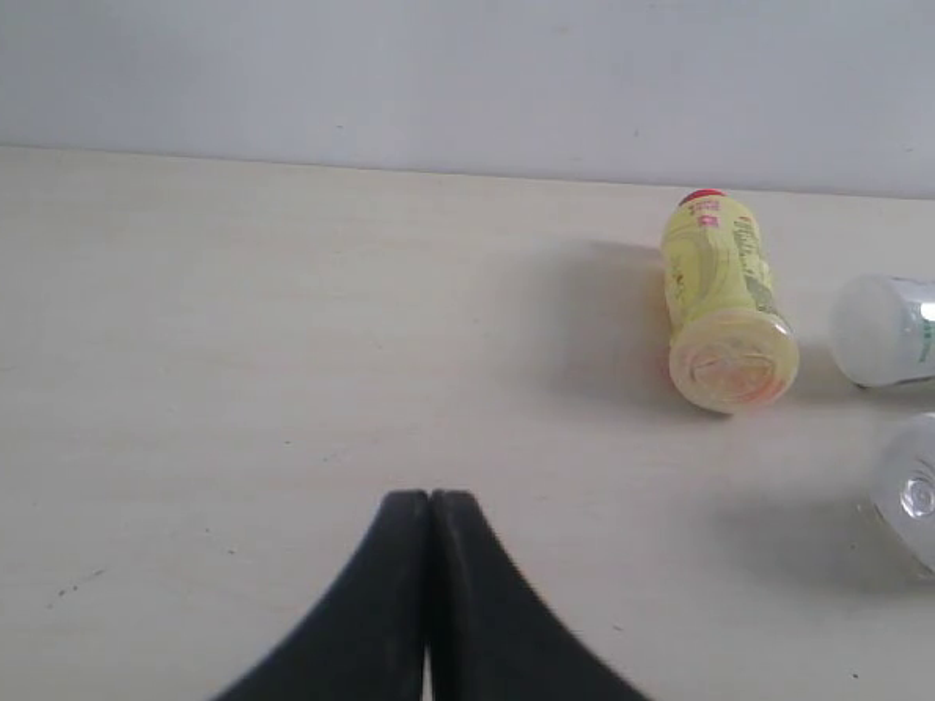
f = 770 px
Q1. how far ahead of the gripper tips is the bottle seen at [734, 349] along its axis
Don't use digits.
A1. Twenty-five centimetres

Q2. Is the bottle seen at [734, 349] located on the left relative to the gripper in this image? Return a boolean.
A2. False

